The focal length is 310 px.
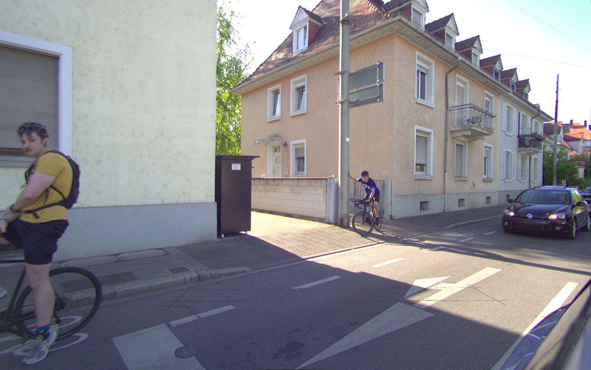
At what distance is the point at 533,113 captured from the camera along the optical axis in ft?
83.4

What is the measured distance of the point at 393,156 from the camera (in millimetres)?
12138

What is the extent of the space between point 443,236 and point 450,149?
26.8 ft

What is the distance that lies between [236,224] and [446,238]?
5.74 metres

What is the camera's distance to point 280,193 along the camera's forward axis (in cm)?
1208

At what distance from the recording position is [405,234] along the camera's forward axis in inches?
357

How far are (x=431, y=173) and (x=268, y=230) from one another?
945 cm

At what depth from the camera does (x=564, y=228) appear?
8557 mm

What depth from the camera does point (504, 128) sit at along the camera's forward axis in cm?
2083

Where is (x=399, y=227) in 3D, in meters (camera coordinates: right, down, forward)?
(3.56, 1.45, 10.04)

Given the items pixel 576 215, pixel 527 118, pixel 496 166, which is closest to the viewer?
pixel 576 215

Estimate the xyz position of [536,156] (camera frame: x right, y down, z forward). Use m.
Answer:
(20.79, -2.01, 25.99)

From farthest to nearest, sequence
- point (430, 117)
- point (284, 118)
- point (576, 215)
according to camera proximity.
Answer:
point (284, 118) > point (430, 117) > point (576, 215)

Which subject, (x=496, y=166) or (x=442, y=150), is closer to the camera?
(x=442, y=150)

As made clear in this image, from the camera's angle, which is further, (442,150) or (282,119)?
(282,119)

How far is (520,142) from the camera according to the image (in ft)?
76.3

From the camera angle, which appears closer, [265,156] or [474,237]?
[474,237]

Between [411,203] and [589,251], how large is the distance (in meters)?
6.23

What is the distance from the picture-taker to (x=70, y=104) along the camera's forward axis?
5.41 metres

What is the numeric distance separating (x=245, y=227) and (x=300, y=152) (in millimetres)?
9356

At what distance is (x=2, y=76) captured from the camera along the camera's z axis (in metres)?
4.95

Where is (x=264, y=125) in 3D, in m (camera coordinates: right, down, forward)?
(-1.69, -3.32, 18.94)

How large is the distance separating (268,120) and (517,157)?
1865cm
